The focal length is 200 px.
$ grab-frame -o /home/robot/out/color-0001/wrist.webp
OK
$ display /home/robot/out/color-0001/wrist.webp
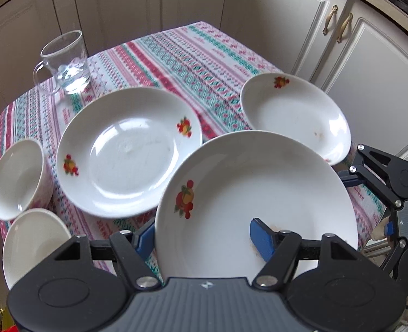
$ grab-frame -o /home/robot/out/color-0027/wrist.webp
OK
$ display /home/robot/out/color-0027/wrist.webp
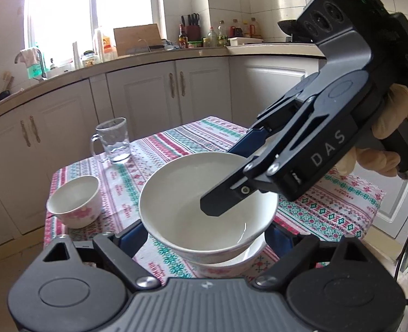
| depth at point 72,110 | 0.83 metres |
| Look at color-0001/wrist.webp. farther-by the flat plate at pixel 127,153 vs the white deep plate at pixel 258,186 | 0.08 metres |
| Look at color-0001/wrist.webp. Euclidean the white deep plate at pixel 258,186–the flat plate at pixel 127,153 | 0.17 metres |
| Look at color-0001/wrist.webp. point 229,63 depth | 0.36 metres |
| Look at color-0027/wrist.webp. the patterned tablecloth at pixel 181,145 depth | 0.53 metres |
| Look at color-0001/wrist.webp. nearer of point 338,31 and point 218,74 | Point 218,74 |
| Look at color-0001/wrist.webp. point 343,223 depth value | 0.15 metres |
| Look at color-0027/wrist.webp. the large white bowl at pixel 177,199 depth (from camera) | 0.19 metres |
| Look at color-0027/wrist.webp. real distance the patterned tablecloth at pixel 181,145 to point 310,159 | 0.47 metres |
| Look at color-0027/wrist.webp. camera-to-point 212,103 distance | 1.26 metres |
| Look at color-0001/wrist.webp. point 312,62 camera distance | 0.69 metres |
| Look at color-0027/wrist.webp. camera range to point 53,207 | 0.28 metres |
